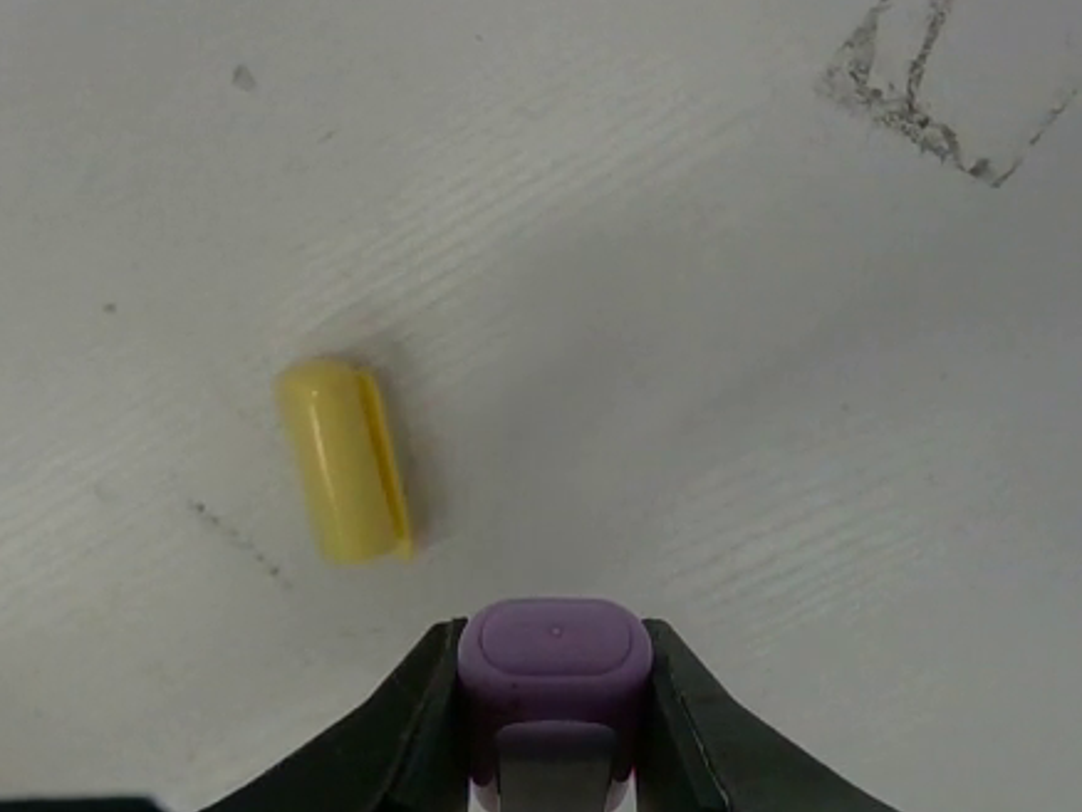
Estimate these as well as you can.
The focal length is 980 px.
Operator: For a two-finger grasp, how wide is the yellow cap at (330, 402)? Report lengths in centimeters.
Robot: Around 1.9 centimetres across.
Operator: How long is it, the yellow cap at (330, 402)? Report lengths in centimeters.
Robot: Maybe 4.0 centimetres.
Operator: Is the yellow cap at (330, 402) or the purple cap at (555, 669) the nearer one?
Robot: The purple cap is closer.
